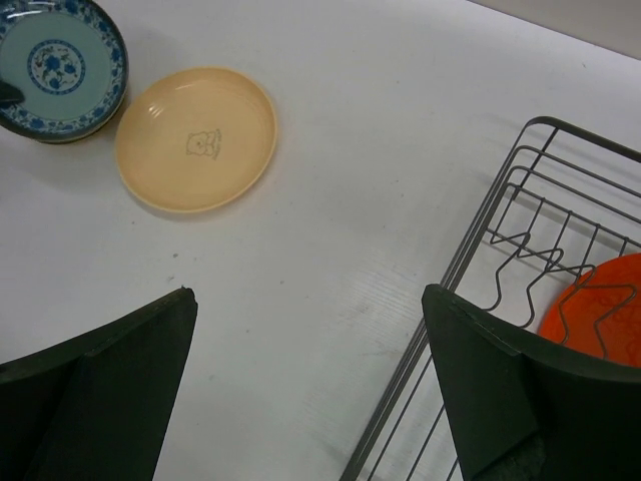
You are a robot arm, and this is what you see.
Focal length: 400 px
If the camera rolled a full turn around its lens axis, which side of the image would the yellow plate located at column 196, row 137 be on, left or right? left
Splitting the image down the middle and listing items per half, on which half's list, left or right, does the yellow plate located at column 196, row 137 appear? left
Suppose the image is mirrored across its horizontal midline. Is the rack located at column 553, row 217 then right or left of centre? right
